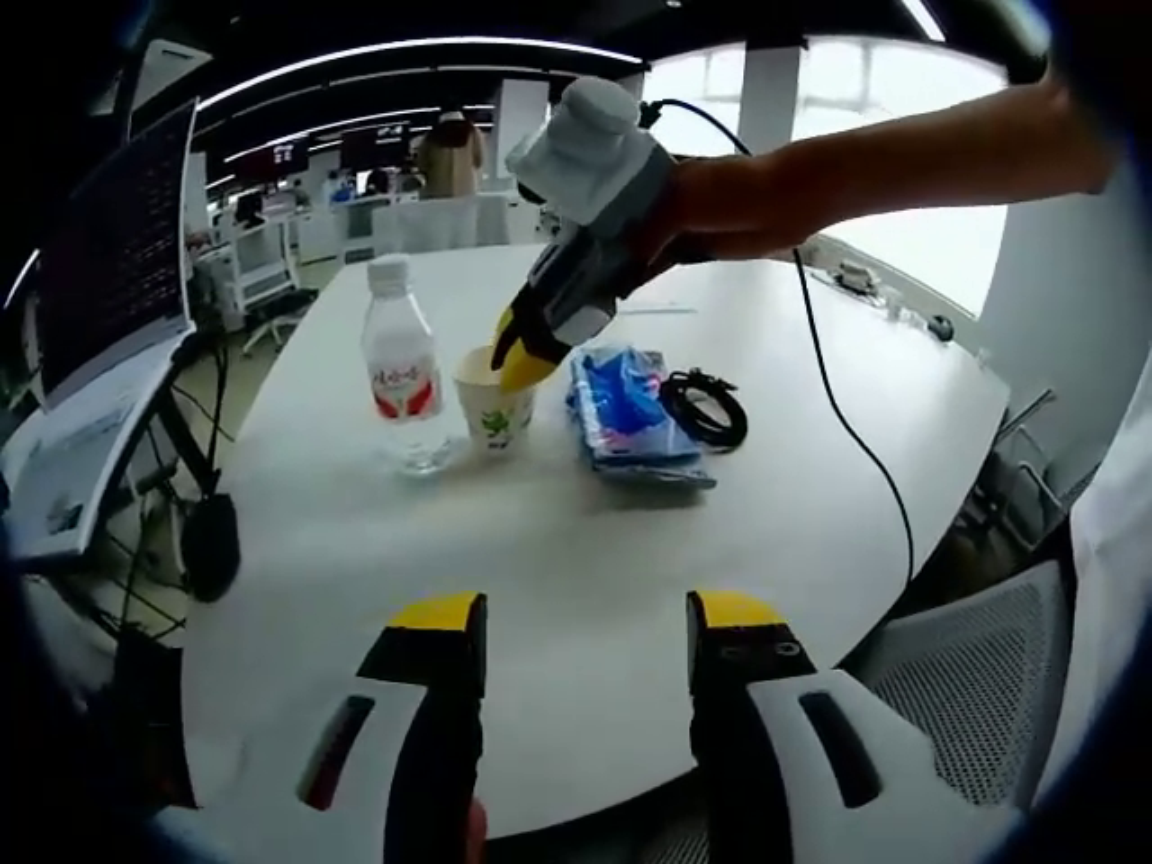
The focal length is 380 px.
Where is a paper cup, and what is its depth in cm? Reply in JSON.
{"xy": [497, 414], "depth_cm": 28.6}
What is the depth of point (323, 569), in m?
0.211
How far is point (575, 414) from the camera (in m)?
0.359
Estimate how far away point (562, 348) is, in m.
0.231
